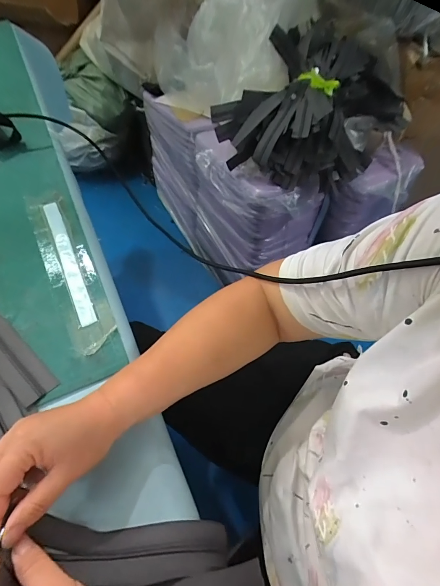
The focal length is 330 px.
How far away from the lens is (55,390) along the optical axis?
0.357 meters

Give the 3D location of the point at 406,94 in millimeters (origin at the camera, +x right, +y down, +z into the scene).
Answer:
(507, -541, 913)

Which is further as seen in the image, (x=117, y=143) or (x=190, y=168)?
(x=117, y=143)

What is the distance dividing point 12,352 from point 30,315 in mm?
48

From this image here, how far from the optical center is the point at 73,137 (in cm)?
134.1

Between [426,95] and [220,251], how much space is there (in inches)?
28.99

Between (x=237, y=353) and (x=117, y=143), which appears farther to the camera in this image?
(x=117, y=143)

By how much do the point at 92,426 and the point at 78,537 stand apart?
96 millimetres

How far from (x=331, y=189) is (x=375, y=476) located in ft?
2.759

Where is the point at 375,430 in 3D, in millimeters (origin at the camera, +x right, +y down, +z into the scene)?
(122, 107, 260)

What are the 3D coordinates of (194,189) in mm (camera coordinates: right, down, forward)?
(-88, -355, 1140)

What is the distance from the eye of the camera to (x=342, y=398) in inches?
11.38

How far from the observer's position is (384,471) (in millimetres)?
252

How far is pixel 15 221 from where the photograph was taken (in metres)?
0.478

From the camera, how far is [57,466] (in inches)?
10.50

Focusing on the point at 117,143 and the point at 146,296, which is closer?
the point at 146,296

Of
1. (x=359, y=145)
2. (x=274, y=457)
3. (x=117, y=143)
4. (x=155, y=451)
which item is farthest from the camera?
(x=117, y=143)

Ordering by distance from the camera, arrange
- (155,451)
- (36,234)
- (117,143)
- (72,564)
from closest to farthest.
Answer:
(72,564), (155,451), (36,234), (117,143)

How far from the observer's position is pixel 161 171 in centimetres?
132.5

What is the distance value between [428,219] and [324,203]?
0.787 metres

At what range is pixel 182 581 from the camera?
10.90 inches

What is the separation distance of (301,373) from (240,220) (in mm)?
584

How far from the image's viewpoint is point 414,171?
953 mm
